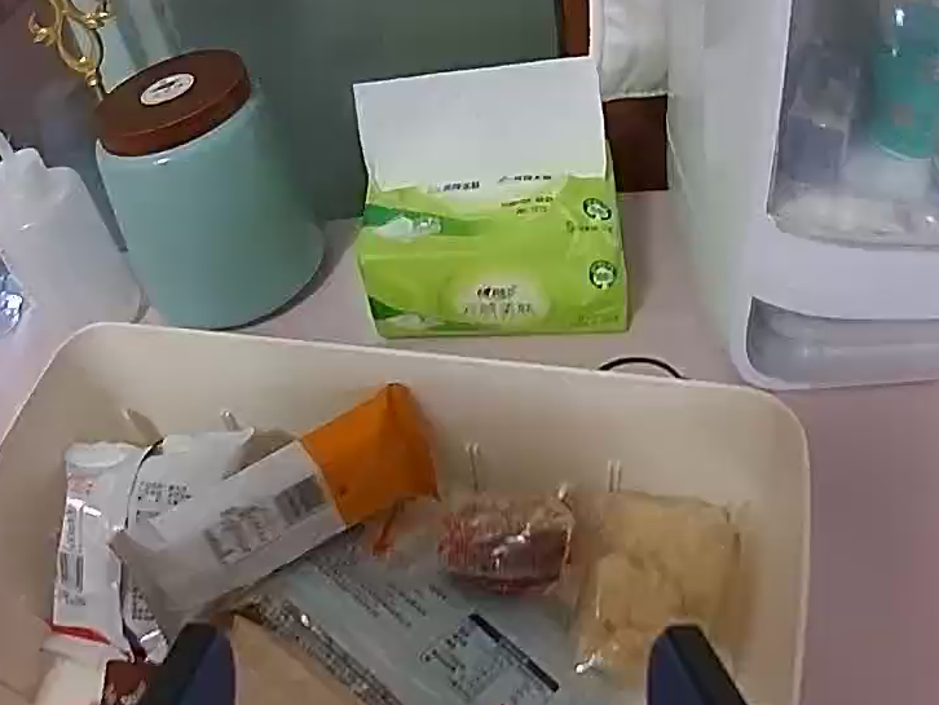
the teal jar at <211, 207> observed depth: 14.9 inches
the green packet at <490, 225> breadth: 4.9 inches
